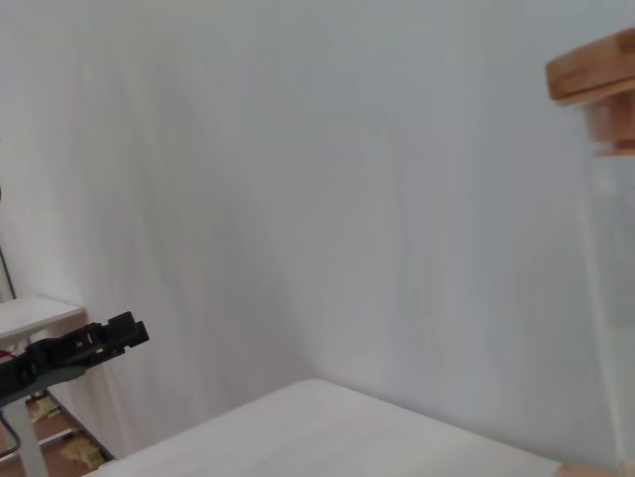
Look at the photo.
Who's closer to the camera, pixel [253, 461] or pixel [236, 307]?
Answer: Pixel [253, 461]
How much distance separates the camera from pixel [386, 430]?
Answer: 62.7 centimetres
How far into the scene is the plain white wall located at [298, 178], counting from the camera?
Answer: 72.9 centimetres
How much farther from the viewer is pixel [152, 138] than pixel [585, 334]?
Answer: 57.9 centimetres
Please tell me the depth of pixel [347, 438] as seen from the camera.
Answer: 62.6 centimetres
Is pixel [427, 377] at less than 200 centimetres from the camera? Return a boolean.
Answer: True
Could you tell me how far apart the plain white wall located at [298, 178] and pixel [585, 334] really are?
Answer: 37.8 centimetres
